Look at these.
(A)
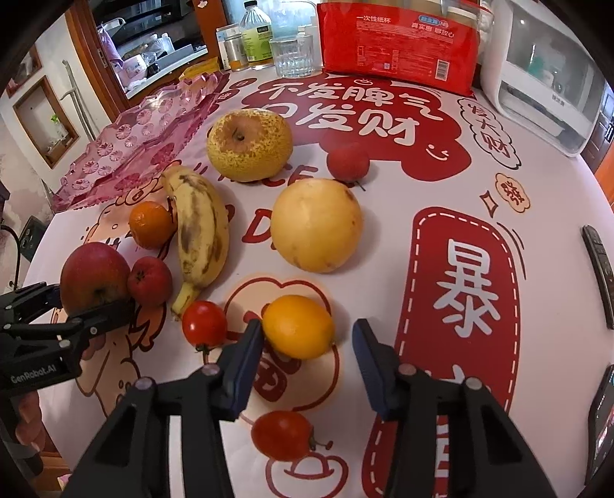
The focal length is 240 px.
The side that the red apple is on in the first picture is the left.
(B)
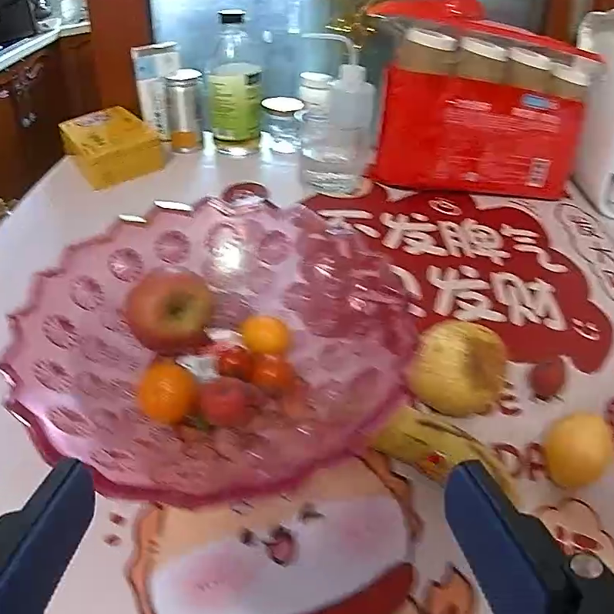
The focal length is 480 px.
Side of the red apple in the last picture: left.
